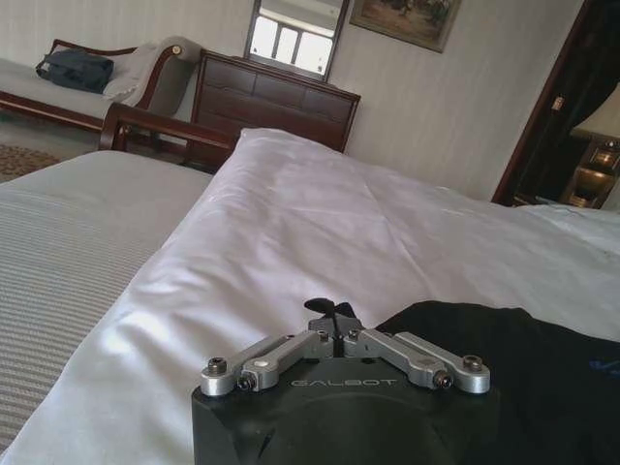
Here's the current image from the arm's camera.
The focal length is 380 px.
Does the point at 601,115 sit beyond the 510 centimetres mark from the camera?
No.
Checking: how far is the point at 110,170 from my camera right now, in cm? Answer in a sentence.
Seen from the camera, the point at 110,170 lies at a depth of 108 centimetres.
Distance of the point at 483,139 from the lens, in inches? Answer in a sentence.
From the lens, the point at 483,139 is about 134 inches away.
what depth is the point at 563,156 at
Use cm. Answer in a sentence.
In this image, the depth of the point at 563,156 is roughly 326 centimetres.
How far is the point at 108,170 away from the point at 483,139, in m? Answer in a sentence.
As the crow flies, the point at 108,170 to the point at 483,139 is 3.22 metres.
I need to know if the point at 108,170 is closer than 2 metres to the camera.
Yes.
